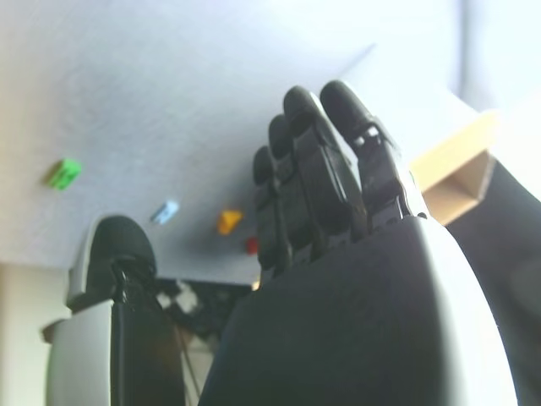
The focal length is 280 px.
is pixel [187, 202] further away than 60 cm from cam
no
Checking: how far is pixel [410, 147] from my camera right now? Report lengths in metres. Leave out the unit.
0.250
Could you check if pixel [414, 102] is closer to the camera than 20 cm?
no
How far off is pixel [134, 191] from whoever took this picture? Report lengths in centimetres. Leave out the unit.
32.3
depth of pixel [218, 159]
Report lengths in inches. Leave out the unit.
13.4
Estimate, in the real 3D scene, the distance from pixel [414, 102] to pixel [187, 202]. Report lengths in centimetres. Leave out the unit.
29.4
